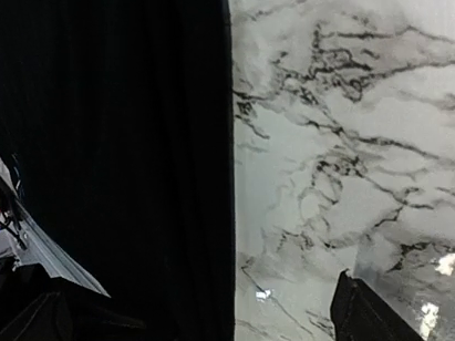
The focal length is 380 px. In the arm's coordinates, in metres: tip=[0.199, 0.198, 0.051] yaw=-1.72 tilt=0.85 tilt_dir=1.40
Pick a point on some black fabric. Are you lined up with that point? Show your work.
Black fabric: pixel (81, 41)
Spot straight below the gripper: (286, 243)
Error right in the image ~ -0.096 m
Error up in the image ~ 0.052 m
Image right, in the arm's axes = (cos(yaw), sin(yaw)) = (cos(-1.72), sin(-1.72)) = (-0.149, -0.989)
Image up, in the arm's axes = (-sin(yaw), cos(yaw)) = (0.989, -0.149)
Move = error right * image right + error up * image up = -0.096 * (-0.149, -0.989) + 0.052 * (0.989, -0.149) = (0.066, 0.087) m
New position = tip + move = (0.199, 0.198) + (0.066, 0.087) = (0.265, 0.285) m
Length of the move = sqrt(0.066**2 + 0.087**2) = 0.109 m
Lined up (within 0.02 m)? 0.109 >= 0.02, so no
